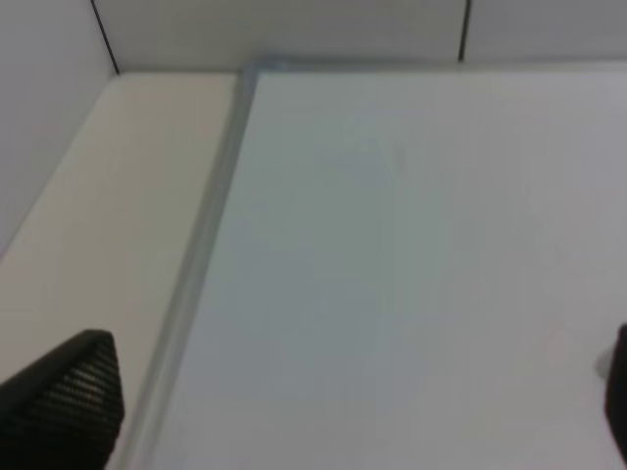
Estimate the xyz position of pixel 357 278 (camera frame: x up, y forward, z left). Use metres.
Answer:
(-0.032, 0.472, -0.030)

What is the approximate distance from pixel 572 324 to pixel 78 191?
45.7 centimetres

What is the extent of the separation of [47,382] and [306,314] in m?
0.354

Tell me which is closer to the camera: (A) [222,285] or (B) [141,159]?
(A) [222,285]

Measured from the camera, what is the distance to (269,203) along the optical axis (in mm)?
549

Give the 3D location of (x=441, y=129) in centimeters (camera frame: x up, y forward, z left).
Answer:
(11.5, 62.6, -12.9)

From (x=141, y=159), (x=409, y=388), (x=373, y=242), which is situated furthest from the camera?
(x=141, y=159)

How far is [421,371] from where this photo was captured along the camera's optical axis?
0.415 meters

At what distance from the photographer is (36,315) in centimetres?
47.1

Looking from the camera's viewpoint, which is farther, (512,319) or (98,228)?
(98,228)

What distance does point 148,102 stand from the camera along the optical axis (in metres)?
0.708

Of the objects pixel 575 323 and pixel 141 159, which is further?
pixel 141 159

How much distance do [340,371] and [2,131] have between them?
1.227 feet

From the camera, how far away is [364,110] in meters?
0.661

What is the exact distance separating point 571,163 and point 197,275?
14.51 inches

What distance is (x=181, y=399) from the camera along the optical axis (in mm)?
408

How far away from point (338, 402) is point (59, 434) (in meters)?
0.316

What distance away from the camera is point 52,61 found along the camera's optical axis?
0.615 metres

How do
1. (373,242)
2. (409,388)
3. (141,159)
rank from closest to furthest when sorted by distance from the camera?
(409,388) → (373,242) → (141,159)

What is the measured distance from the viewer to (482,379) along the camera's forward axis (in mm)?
408

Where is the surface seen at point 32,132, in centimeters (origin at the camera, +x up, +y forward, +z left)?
(10.3, 58.4, 27.8)

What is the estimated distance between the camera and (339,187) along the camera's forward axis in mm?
563

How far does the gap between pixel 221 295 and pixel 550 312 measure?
0.249 m
